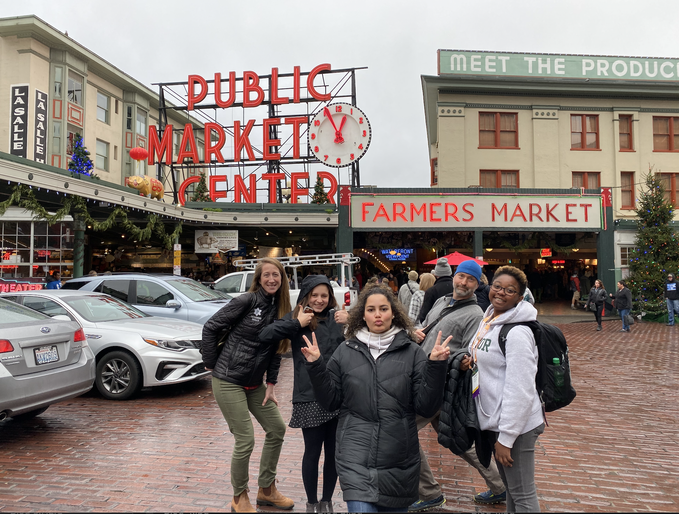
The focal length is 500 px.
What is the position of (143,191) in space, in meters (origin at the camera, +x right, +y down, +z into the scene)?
(-6.66, -2.21, 17.02)

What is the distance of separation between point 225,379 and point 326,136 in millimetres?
21871

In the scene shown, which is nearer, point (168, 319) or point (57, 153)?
point (168, 319)

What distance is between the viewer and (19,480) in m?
4.33

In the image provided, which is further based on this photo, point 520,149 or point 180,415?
point 520,149

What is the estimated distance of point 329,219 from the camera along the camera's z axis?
20.7 m

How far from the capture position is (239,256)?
2444 cm

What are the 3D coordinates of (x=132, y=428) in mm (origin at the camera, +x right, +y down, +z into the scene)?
(-2381, 1980, 5781)

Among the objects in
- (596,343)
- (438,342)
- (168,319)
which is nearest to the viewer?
(438,342)

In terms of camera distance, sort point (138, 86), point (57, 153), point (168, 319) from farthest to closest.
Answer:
point (138, 86)
point (57, 153)
point (168, 319)

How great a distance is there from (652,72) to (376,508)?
28.2m

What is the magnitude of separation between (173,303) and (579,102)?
22.4 meters

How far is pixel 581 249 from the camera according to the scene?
26000 mm

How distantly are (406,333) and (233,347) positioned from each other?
146cm

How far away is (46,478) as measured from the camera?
14.4ft

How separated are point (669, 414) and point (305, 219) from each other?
15466mm

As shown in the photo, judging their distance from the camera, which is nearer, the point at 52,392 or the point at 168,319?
the point at 52,392

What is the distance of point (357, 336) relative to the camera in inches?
118

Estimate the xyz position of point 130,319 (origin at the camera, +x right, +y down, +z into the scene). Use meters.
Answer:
(-3.28, 0.97, 7.86)

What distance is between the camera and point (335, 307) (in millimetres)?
3848

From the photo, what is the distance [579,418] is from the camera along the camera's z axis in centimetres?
641

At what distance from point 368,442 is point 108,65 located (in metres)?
35.4

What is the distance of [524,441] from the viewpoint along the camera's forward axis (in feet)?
9.33
